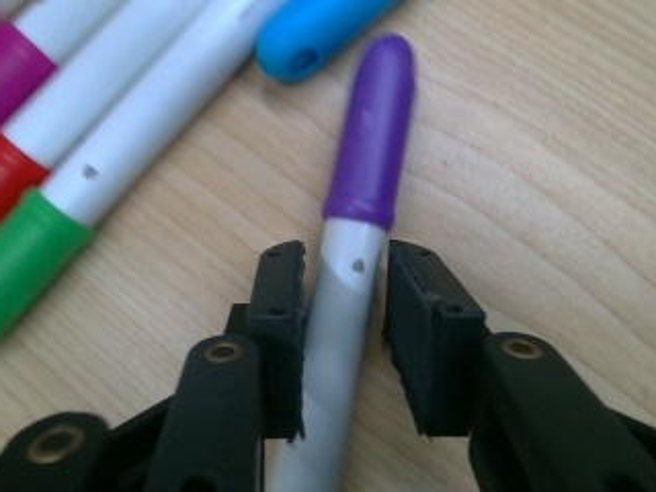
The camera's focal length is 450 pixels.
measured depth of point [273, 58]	10.7 centimetres
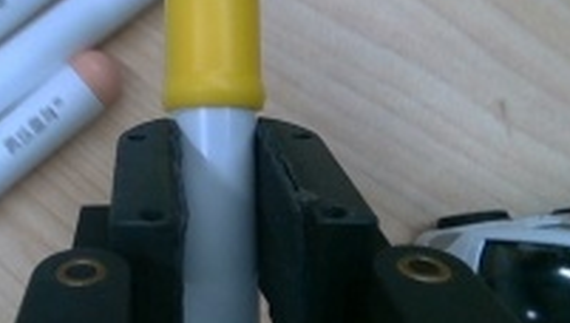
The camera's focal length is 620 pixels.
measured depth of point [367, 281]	7.6 centimetres
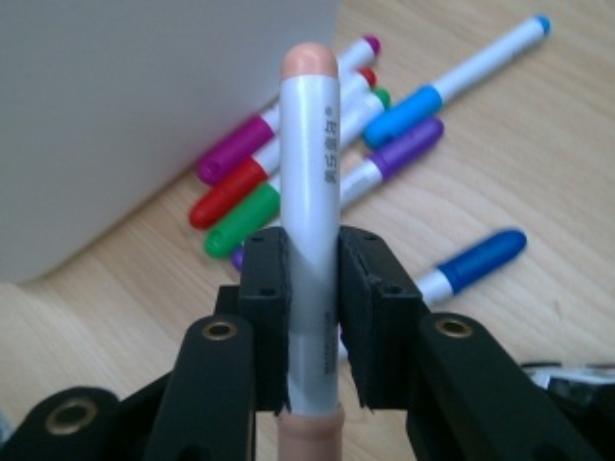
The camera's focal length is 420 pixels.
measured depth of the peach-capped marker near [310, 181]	10.7 centimetres
